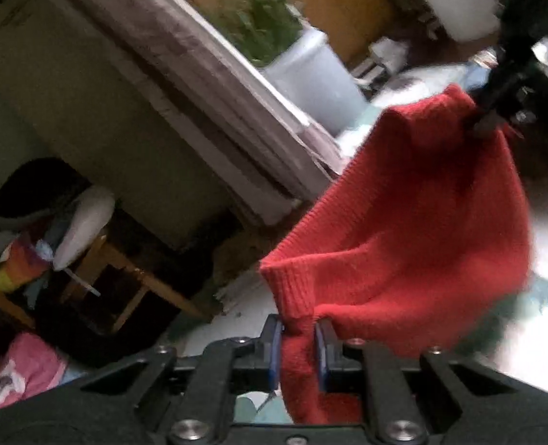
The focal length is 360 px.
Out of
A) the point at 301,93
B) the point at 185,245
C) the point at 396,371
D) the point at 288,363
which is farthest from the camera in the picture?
the point at 185,245

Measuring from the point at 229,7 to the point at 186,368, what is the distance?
1.476 metres

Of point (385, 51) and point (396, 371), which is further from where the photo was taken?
point (385, 51)

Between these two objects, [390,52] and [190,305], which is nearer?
[190,305]

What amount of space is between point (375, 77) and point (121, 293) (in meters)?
1.238

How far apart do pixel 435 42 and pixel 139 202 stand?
1409 mm

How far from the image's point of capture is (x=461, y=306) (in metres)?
0.163

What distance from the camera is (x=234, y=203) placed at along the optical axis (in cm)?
112.0

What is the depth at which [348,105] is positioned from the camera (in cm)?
128.6

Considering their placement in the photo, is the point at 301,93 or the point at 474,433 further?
the point at 301,93

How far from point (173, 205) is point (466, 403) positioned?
1385mm

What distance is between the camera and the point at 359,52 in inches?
61.92

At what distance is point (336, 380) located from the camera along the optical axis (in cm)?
9.5

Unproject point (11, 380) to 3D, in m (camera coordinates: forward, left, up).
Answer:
(0.650, 0.669, -0.379)

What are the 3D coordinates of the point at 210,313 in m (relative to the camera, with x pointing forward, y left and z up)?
(1.079, 0.200, -0.283)

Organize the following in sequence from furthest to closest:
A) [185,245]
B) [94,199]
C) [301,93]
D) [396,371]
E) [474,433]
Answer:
[185,245], [301,93], [94,199], [396,371], [474,433]

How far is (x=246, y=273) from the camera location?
3.426ft

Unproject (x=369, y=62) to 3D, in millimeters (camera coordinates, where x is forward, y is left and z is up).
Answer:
(1471, -420, 737)

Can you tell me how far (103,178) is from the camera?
1252 mm

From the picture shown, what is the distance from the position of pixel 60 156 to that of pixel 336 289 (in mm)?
1371

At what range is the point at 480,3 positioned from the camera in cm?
101.8

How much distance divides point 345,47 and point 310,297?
1.688 meters

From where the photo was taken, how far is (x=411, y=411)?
61 millimetres
